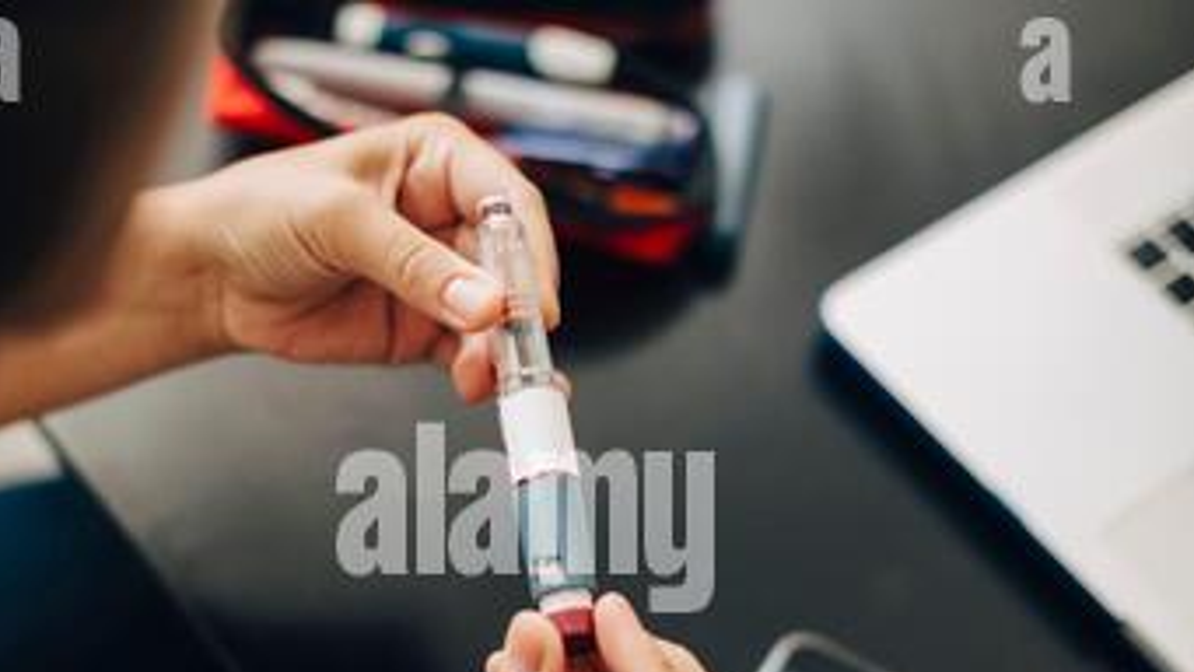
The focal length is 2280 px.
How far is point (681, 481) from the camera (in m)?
0.788
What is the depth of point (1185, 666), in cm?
73.4
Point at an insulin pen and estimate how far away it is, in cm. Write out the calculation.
Location: (537, 439)
Opposite edges: (495, 197), (575, 656)
Size in the image = √((575 − 495)² + (656 − 197)²) = 466 px
Real size ≈ 14.2 cm
Distance = focal length × real size / size in the image = 2280 × 14.2 / 466 = 69.5 cm
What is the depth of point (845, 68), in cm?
85.5
